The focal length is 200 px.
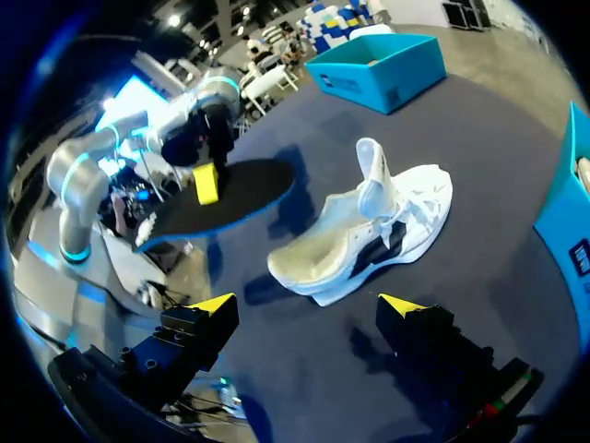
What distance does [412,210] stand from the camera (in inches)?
8.37

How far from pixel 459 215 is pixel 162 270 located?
133.78 inches

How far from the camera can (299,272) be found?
0.243 m

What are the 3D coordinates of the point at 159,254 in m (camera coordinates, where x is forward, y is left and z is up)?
(2.211, 2.155, -0.396)

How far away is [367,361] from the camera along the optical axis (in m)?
0.220

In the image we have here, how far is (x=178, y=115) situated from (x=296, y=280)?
0.281 metres

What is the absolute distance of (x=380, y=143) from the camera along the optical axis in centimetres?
37.3

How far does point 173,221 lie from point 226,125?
14.7 centimetres

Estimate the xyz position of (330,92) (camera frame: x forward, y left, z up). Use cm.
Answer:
(56.2, -8.0, 47.2)

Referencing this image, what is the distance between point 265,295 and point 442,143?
46.6 centimetres

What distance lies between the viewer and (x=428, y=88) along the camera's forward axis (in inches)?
14.12

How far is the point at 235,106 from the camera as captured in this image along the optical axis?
0.884ft

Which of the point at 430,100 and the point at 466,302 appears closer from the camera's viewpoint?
the point at 466,302

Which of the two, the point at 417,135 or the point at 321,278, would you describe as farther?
the point at 417,135

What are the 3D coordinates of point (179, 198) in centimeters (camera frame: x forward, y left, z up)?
(19.1, 15.1, 3.3)

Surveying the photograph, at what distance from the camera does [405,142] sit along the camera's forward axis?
0.340 meters

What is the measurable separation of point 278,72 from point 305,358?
6.932 feet

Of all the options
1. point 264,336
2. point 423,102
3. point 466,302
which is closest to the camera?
point 466,302

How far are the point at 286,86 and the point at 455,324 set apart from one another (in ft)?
13.769

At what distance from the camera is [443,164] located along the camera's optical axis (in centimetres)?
27.6

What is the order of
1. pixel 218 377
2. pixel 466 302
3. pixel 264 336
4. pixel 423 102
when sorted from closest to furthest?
pixel 466 302
pixel 264 336
pixel 423 102
pixel 218 377

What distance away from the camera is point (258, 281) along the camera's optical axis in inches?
15.27
